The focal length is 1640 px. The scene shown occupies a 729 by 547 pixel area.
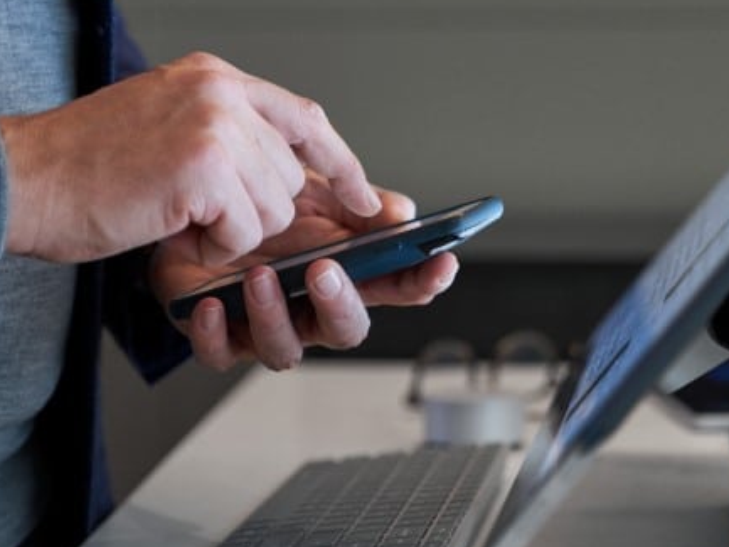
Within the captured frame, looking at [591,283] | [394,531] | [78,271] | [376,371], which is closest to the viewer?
[394,531]

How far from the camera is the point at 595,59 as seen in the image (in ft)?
7.43

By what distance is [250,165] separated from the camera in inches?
33.8

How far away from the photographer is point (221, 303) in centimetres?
105

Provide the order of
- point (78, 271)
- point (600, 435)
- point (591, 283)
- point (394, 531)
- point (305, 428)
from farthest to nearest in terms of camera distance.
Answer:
point (591, 283) > point (305, 428) > point (78, 271) > point (394, 531) > point (600, 435)

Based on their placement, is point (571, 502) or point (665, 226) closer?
point (571, 502)

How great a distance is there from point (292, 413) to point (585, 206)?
2.95ft

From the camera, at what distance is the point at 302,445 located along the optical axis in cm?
138

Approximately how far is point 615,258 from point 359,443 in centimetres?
86

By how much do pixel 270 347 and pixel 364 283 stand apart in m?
0.09

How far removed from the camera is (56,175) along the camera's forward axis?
2.81ft

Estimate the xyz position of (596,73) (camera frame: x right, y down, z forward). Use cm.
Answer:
(32, -28, 227)

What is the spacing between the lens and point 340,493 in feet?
3.50

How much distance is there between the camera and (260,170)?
865mm

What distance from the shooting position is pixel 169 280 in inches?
47.8

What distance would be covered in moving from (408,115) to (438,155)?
7 centimetres

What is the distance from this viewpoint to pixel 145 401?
7.93 ft

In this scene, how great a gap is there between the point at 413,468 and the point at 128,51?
46 centimetres

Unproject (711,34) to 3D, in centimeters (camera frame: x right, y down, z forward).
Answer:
(48, -33, 223)

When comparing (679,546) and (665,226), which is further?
(665,226)

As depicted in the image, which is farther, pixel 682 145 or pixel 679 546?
pixel 682 145

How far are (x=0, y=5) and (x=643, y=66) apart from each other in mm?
1294

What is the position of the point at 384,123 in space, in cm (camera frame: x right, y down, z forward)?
(3, -21, 232)
